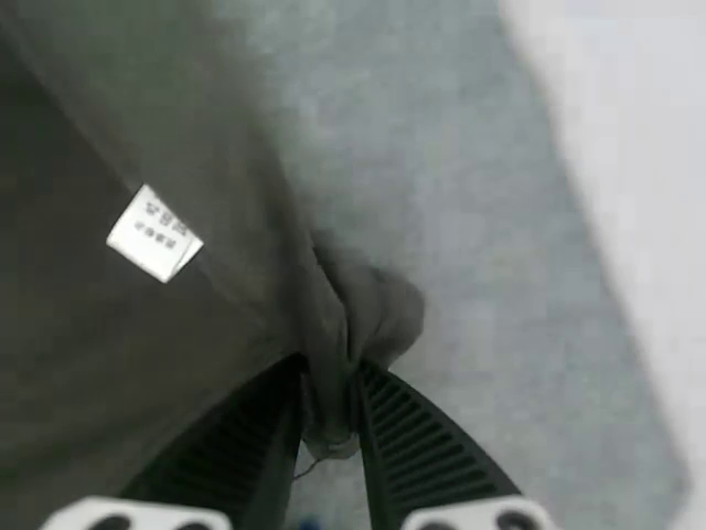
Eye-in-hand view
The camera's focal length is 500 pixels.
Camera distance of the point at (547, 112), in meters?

0.336 meters

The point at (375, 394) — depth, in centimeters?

10.8 centimeters

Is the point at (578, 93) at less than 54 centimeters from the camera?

Yes

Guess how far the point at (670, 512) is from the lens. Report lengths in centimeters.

50.9 centimeters

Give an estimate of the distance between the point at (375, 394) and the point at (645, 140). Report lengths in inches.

14.0 inches

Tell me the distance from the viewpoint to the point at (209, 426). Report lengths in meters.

0.095 meters

